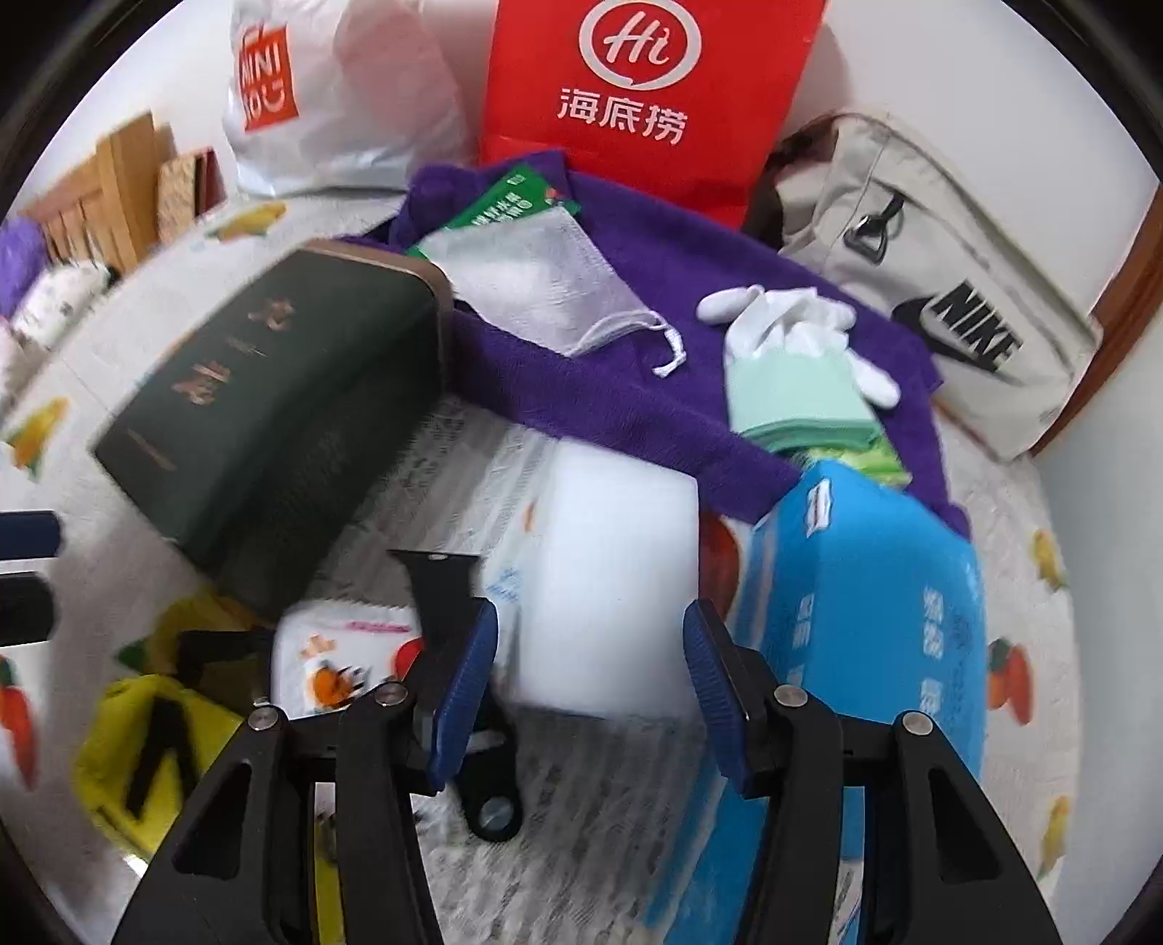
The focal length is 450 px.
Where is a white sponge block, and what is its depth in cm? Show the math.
Position in the image: (611, 585)
Edges: (528, 571), (697, 593)
Span in the image = √((697 − 528)² + (593 − 571)²) = 170 px
True span ≈ 5.0 cm
Depth = focal length × true span / span in the image = 450 × 5.0 / 170 = 13.2 cm
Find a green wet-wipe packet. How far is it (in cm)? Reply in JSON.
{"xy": [522, 192], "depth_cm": 24.3}
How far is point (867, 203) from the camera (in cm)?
22.9
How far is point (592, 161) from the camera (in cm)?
27.5
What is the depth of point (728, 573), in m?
0.167
